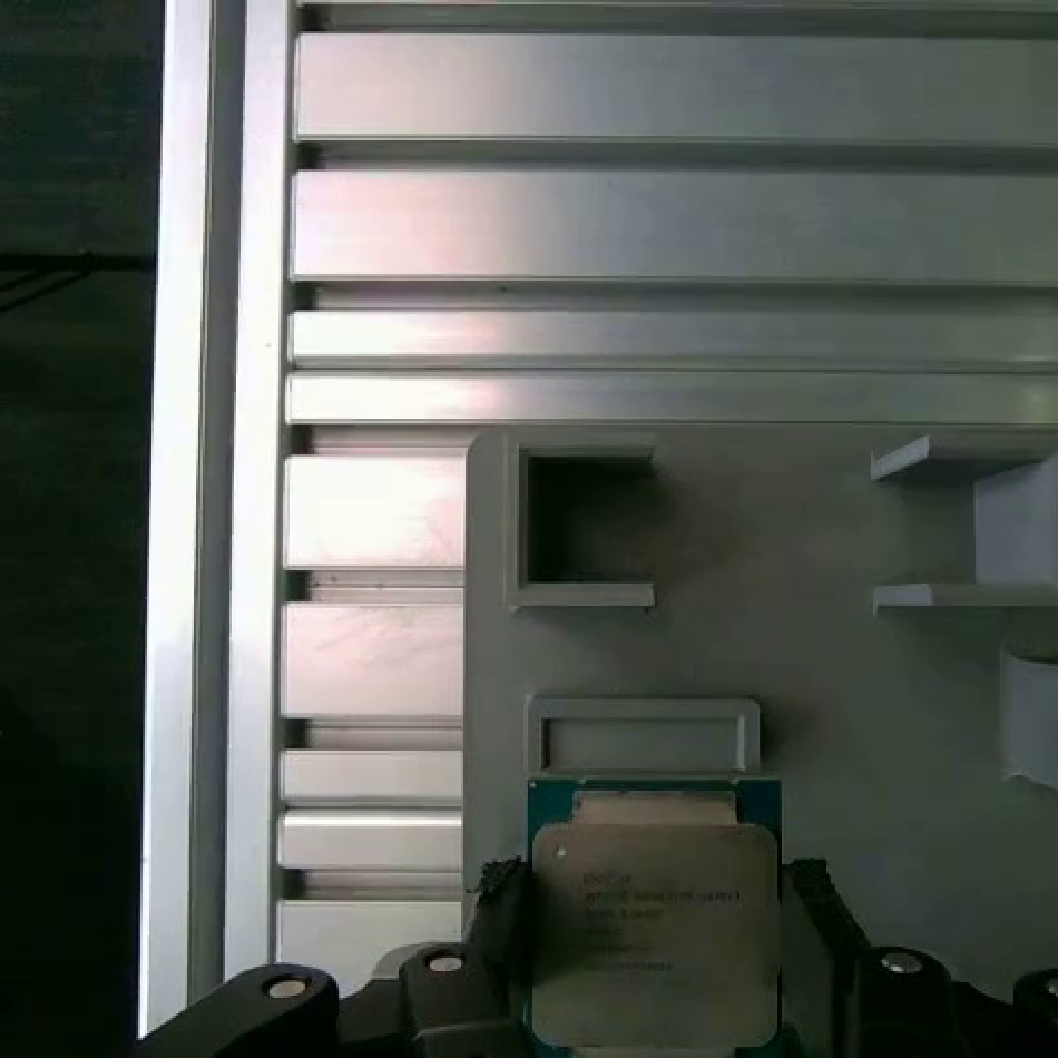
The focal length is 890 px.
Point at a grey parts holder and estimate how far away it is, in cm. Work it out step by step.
Location: (1016, 473)
Endpoints: (971, 434), (974, 606)
Span in the image = sqrt((974 - 971)^2 + (606 - 434)^2) = 172 px
Physical span: about 3.8 cm
Depth = focal length * physical span / span in the image = 890 * 3.8 / 172 = 19.7 cm
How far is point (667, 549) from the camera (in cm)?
23.3
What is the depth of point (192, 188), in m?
0.24
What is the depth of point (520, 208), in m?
0.24
